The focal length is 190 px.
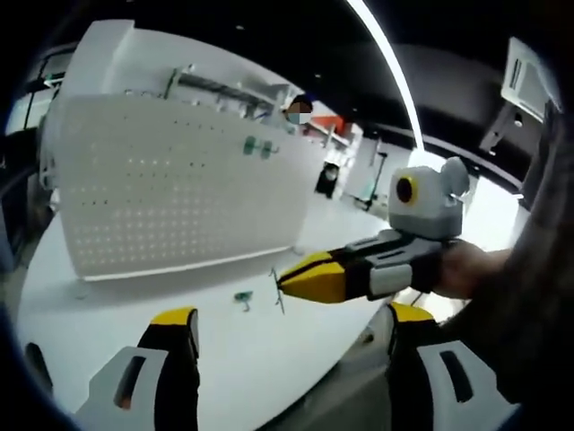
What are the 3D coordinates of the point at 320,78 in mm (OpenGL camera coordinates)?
(551, 2530, -2710)

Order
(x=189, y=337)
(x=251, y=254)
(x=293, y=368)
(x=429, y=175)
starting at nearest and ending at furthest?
(x=189, y=337) → (x=429, y=175) → (x=293, y=368) → (x=251, y=254)

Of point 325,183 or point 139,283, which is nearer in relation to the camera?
point 139,283

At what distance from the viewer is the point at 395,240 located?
6.24 inches

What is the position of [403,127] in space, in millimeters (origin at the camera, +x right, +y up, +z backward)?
(2772, 2265, -3667)

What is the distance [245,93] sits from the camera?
2.198 metres

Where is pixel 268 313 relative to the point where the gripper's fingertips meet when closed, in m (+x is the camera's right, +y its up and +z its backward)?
(-0.043, -0.152, -0.249)

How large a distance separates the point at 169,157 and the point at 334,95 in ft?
13.137

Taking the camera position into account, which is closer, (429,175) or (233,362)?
(429,175)

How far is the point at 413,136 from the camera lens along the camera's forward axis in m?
3.861

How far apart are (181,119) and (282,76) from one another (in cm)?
352.2

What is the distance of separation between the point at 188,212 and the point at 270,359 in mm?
336

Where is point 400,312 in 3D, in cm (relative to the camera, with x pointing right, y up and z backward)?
(6.2, -5.2, -8.5)

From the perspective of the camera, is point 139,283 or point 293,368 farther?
point 139,283

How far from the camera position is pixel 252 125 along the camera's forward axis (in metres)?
0.390

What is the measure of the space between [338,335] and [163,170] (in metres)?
0.494

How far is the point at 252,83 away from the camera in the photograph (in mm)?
2507

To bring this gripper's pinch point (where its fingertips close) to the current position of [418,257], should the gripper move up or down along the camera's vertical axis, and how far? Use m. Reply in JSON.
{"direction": "up", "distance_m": 0.022}

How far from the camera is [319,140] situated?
385.3 cm

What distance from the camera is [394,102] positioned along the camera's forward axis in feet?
9.149

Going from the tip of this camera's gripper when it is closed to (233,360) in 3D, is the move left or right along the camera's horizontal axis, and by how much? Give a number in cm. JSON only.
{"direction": "left", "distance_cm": 9.1}

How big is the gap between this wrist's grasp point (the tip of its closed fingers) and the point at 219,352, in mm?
243

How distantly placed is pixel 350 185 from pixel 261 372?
5.166 metres

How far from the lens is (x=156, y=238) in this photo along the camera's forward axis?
0.336m

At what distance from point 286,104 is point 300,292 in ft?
9.971

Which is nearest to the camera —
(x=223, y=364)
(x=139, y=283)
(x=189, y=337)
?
(x=189, y=337)

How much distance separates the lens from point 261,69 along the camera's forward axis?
2.463 metres
